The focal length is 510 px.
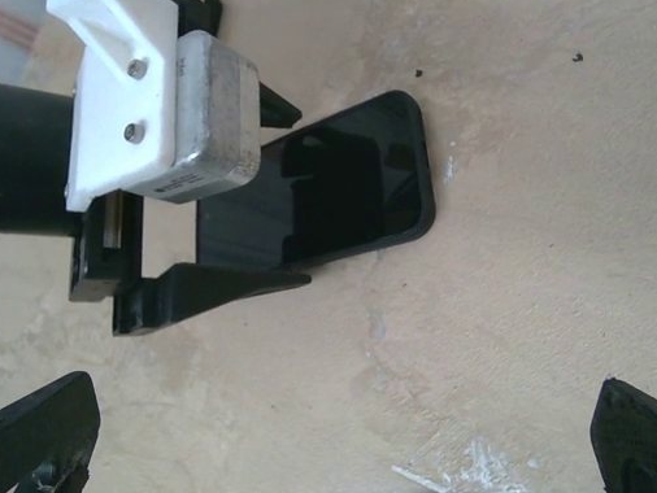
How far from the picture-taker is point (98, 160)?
15.4 centimetres

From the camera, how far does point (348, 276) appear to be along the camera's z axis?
247mm

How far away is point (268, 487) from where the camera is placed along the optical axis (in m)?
0.252

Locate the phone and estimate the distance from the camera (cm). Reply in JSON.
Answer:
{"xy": [344, 188], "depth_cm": 25.2}

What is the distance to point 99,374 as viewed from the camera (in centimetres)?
36.3

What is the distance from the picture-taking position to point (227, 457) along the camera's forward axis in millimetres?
273

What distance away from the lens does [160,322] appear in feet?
0.621

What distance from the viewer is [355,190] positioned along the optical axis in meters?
0.248

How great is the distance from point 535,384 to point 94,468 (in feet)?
0.970

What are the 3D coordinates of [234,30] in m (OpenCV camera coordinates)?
(-0.064, -0.148, 0.347)

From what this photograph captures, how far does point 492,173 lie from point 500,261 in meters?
0.038

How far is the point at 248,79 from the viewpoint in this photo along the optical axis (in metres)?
0.153

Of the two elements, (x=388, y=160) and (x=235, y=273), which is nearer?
(x=235, y=273)

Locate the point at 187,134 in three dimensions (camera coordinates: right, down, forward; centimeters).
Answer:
(-3.8, -3.1, 13.9)

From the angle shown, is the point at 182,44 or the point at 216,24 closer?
the point at 182,44

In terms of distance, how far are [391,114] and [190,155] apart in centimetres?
13.0
